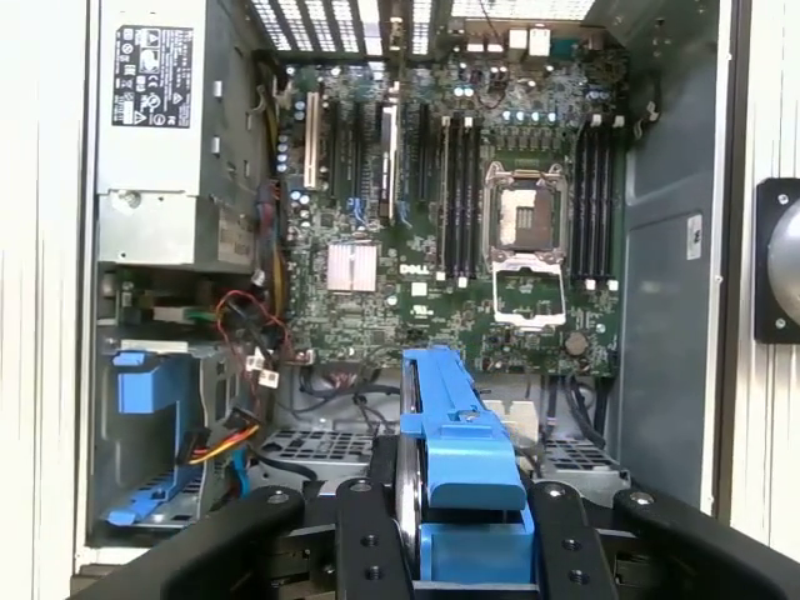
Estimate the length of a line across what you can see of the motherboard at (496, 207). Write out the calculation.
Physical span ≈ 31.4 cm
Edges: (284, 202), (621, 210)
Span in pixels = √((621 - 284)² + (210 - 202)²) = 337 px
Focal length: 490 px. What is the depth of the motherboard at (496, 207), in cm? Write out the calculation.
Depth = focal length · physical span / span in pixels = 490 · 31.4 / 337 = 45.7 cm
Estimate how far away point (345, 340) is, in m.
0.459
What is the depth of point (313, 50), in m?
0.441
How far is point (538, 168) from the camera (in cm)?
45.4
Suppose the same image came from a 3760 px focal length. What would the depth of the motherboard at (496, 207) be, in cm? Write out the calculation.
Depth = focal length · physical span / span in pixels = 3760 · 31.4 / 337 = 350.3 cm
